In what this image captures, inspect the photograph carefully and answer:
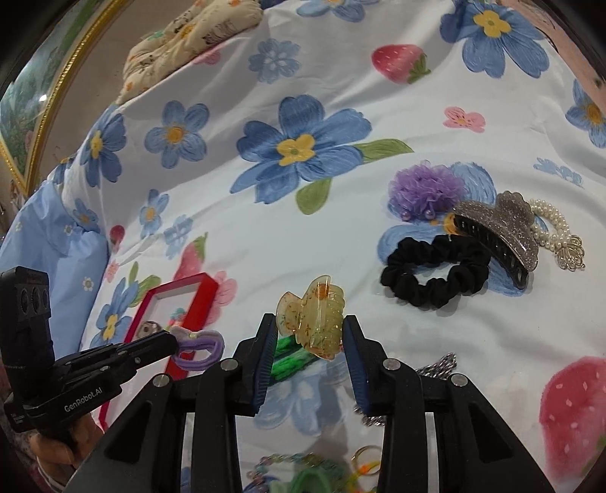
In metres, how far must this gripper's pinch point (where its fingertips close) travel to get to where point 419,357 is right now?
0.08

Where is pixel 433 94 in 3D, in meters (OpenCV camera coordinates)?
(0.230, -0.304, 0.300)

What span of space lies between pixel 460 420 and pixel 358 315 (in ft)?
0.44

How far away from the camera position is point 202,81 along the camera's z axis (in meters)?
0.35

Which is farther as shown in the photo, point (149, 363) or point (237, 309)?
point (237, 309)

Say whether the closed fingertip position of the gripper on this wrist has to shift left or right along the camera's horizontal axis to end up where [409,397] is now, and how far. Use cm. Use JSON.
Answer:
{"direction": "right", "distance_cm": 3.1}

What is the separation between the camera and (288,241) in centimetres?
27.3

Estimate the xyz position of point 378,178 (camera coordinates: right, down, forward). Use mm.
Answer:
(89, -104, 273)

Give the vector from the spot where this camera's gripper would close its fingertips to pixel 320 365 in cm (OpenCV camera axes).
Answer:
(0.9, 4.5, 4.1)

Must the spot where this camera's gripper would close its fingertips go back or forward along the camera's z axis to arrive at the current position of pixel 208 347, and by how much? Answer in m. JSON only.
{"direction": "forward", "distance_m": 0.034}

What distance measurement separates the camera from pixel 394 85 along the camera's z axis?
12.81 inches

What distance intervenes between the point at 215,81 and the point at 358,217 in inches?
16.79

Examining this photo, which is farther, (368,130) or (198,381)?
(368,130)

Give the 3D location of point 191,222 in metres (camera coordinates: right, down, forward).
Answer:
(-0.242, -0.080, 0.439)

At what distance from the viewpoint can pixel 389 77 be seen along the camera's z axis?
319mm

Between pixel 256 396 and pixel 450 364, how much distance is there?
12.8 centimetres

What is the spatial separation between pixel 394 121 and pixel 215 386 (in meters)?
0.42

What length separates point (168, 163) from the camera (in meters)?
0.45

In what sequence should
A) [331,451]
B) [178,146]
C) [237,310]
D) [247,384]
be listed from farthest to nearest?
[178,146]
[237,310]
[331,451]
[247,384]

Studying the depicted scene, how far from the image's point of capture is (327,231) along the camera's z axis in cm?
25.5

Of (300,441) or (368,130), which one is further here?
(368,130)

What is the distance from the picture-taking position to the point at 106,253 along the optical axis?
2.008 ft

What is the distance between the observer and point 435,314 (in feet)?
0.49

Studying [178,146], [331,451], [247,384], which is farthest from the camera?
[178,146]

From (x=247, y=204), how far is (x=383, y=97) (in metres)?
0.32

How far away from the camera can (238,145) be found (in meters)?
0.44

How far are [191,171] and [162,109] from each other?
177mm
